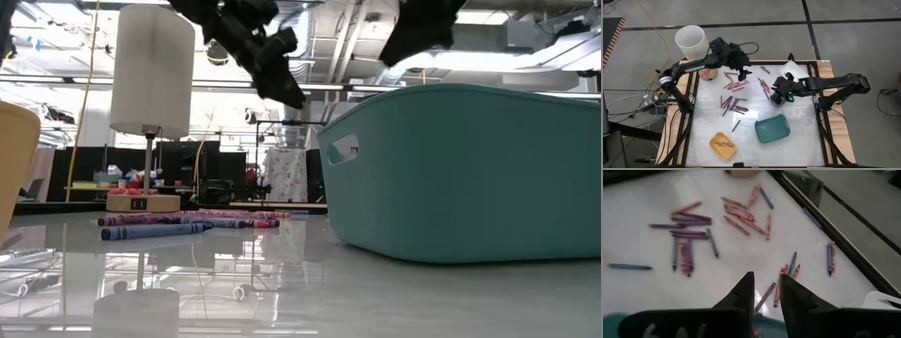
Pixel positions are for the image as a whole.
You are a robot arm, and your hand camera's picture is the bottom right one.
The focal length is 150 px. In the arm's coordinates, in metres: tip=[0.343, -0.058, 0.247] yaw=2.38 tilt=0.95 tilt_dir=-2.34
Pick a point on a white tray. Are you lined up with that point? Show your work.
White tray: at (882, 300)
Where the gripper would land if lowered vertically: (757, 327)
Gap right in the picture ≈ 0.234 m
Gap up in the picture ≈ 0.039 m
Picture right, in the arm's axes = (cos(yaw), sin(yaw)) = (cos(2.38), sin(2.38)) = (-0.724, 0.690)
Picture up, in the arm's axes = (-sin(yaw), cos(yaw)) = (-0.690, -0.724)
Move = gap right * picture right + gap up * picture up = 0.234 * (-0.724, 0.690) + 0.039 * (-0.690, -0.724) = (-0.196, 0.133) m
Goal = tip + move = (0.343, -0.058) + (-0.196, 0.133) = (0.147, 0.075) m
Distance to move = sqrt((-0.196)^2 + 0.133^2) = 0.237 m
Lined up (within 0.02 m)? 0.237 >= 0.02, so no
